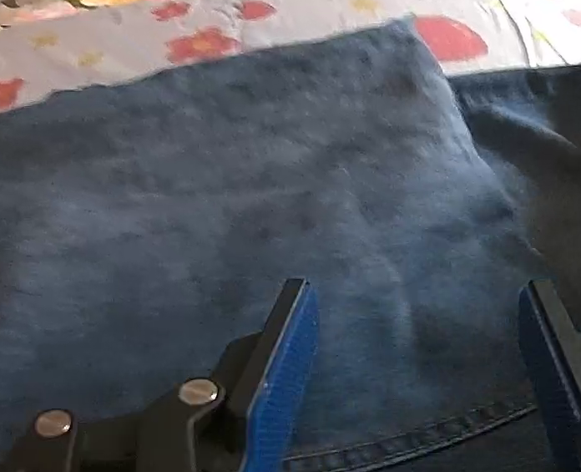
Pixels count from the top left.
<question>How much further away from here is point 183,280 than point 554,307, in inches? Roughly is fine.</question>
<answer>The distance from the camera to point 183,280 exceeds that to point 554,307 by 4 in.</answer>
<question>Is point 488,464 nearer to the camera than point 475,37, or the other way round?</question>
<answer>Point 475,37 and point 488,464 differ in depth, and the closer of them is point 488,464.</answer>
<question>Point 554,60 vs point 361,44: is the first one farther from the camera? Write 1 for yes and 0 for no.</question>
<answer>1</answer>
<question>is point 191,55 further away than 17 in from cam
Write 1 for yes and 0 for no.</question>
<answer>0</answer>
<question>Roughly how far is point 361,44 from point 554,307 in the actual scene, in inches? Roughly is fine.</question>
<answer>Point 554,307 lies at a distance from point 361,44 of about 7 in.</answer>
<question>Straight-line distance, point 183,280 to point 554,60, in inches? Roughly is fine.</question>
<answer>distance from point 183,280 to point 554,60 is roughly 12 in</answer>
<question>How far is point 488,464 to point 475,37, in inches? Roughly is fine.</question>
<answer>The direct distance between point 488,464 and point 475,37 works out to 13 in.</answer>
